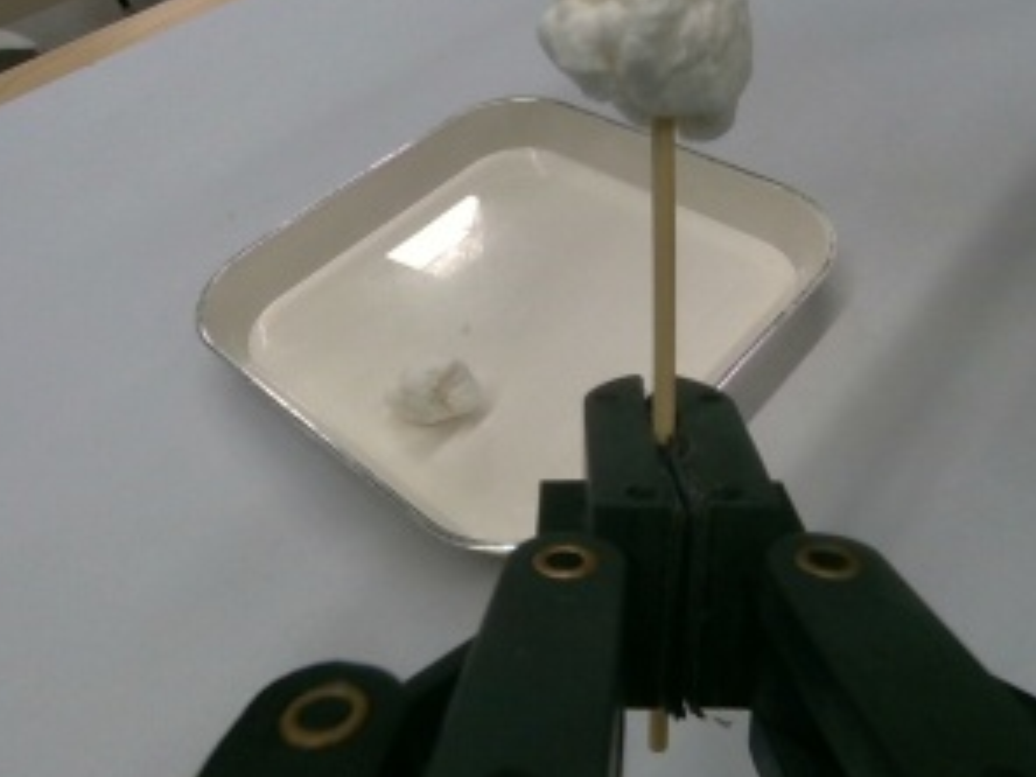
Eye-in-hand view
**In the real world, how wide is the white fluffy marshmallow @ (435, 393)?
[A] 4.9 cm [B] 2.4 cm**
B

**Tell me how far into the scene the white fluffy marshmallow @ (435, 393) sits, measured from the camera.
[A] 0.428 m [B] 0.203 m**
B

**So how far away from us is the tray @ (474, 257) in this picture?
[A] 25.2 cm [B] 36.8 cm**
A

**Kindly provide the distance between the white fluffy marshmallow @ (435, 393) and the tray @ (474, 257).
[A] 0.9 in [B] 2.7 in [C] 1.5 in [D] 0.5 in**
B

